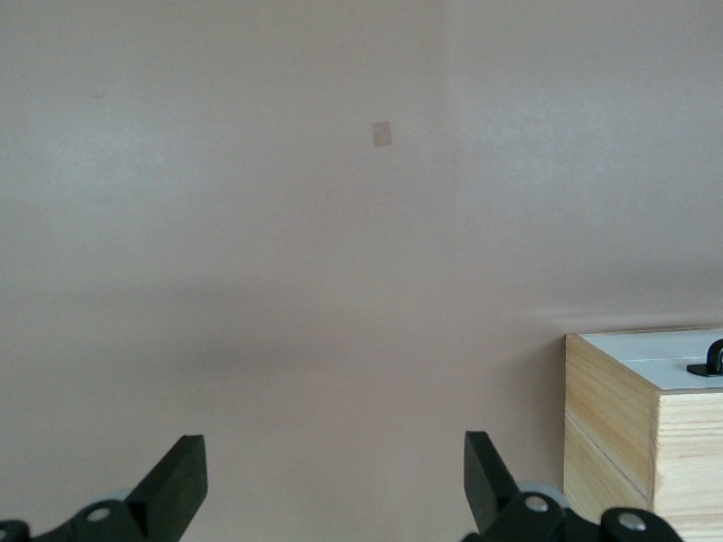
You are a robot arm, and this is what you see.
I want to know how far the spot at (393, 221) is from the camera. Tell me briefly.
Estimated at 0.586 m.

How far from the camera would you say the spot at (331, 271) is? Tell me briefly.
Approximately 0.599 m.

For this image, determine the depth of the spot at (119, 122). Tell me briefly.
Somewhere near 0.570 m.

